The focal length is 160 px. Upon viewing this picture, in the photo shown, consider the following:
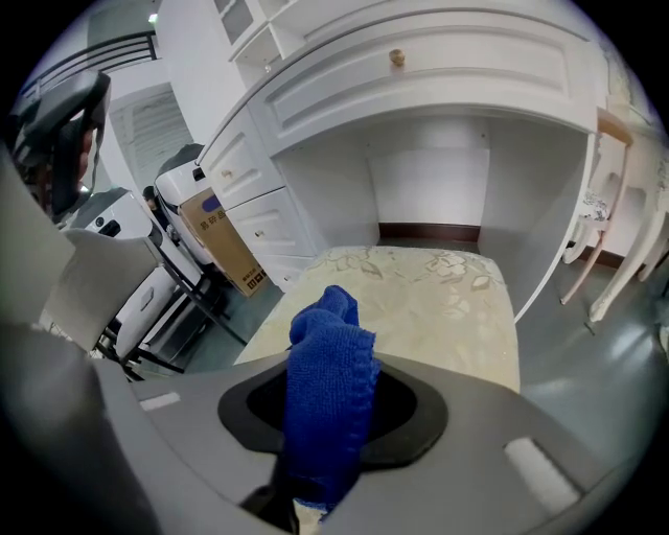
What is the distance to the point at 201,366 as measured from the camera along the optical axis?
65.4 centimetres

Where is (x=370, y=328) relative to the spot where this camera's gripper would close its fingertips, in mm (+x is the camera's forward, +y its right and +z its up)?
(17, 36, 7)

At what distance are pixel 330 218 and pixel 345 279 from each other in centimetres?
40.2

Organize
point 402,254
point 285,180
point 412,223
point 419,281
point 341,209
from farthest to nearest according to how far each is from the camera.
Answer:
point 412,223, point 341,209, point 285,180, point 402,254, point 419,281

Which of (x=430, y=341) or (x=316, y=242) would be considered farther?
(x=316, y=242)

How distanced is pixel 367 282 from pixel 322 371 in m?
0.113

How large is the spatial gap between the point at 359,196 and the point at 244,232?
0.533 metres

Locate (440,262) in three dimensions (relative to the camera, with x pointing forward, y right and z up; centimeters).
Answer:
(14.9, 11.1, 1.0)

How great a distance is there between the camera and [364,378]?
0.061 meters

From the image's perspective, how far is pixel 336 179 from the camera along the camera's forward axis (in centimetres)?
51.8

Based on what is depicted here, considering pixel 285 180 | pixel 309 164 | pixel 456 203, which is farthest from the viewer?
pixel 456 203

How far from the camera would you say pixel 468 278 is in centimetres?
12.4

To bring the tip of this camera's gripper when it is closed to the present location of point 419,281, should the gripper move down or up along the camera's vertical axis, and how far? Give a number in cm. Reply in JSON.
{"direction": "up", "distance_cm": 4.4}

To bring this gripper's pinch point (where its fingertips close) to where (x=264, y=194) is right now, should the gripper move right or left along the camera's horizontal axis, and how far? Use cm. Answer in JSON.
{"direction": "left", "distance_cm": 19.1}

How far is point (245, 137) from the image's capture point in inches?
11.18

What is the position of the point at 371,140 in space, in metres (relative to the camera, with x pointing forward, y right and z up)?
(0.641, 0.180, 0.653)

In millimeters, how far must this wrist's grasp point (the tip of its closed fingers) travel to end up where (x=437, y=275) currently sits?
122

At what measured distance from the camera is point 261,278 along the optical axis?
1027 millimetres

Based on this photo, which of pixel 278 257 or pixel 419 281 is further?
pixel 278 257

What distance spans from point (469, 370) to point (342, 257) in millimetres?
176

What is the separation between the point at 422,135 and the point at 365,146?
11.22 inches

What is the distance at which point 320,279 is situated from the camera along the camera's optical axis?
18.9 centimetres

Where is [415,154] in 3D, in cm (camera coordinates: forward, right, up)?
(59.9, 38.0, 56.0)

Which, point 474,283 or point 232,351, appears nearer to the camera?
point 474,283

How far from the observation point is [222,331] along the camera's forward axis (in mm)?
808

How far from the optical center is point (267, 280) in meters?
1.040

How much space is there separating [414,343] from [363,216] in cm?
73.8
